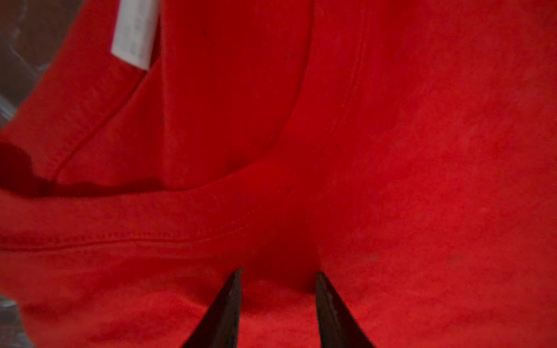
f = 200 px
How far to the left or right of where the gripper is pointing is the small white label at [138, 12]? Something like 0.045 metres to the left.
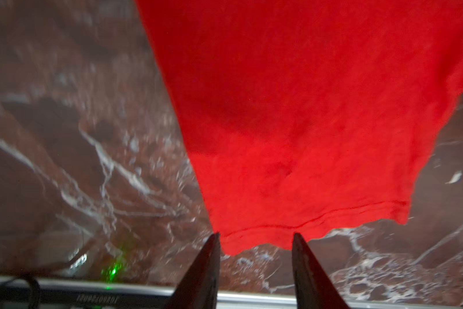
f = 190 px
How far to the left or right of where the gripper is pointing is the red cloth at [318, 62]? Something like 0.038 metres to the right.
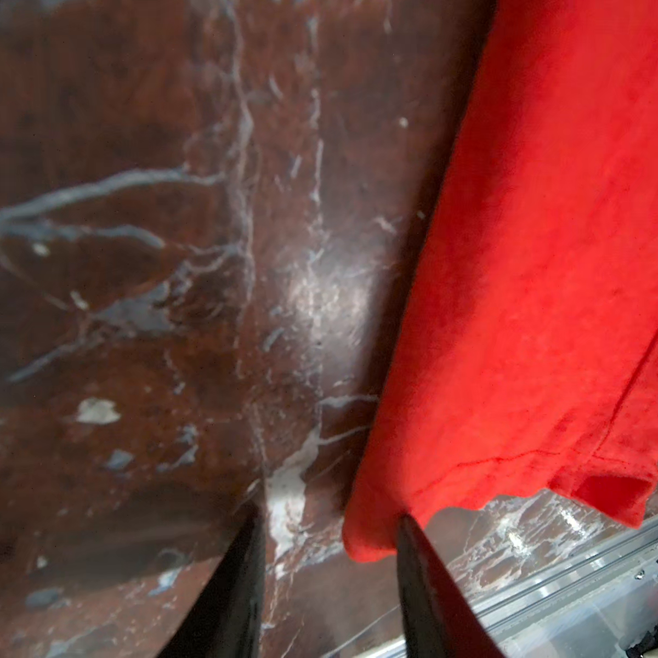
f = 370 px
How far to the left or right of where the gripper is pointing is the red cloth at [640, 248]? Something like 0.077 metres to the right.
